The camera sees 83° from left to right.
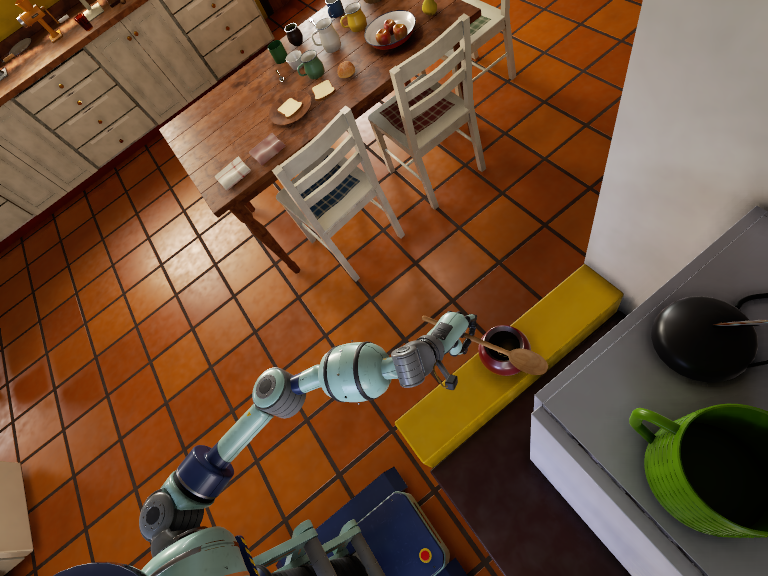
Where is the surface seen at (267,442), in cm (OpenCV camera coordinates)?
(-60.0, 79.5, 223.8)

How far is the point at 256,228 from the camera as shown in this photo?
7.371 ft

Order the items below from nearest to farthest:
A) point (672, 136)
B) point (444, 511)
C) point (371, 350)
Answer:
point (672, 136) → point (371, 350) → point (444, 511)

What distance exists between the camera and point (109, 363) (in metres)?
2.783

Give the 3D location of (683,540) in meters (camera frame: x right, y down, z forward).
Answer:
(0.322, 0.272, 0.468)

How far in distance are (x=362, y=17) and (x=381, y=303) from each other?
149.4 cm

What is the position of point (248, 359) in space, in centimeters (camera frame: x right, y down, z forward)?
(-77.8, 41.1, 249.6)

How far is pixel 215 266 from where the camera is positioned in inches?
114.16

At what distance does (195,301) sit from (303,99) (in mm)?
1464

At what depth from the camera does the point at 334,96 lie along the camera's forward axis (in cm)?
210.7

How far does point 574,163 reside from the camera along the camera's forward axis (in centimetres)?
245.8

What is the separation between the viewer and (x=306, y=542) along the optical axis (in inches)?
46.37

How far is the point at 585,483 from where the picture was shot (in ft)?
1.903

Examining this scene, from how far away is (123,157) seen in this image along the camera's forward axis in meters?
3.749

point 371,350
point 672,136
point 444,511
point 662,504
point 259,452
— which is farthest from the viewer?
point 259,452

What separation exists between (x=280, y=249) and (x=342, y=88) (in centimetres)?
91.0

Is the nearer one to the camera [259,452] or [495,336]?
[495,336]

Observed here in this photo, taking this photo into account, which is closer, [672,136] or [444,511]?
[672,136]

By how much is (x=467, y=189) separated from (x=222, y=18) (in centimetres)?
248.4

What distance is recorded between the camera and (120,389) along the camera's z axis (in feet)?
8.741

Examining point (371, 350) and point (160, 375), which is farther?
point (160, 375)

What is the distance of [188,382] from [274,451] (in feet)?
2.406

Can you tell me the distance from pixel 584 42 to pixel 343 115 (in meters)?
2.044
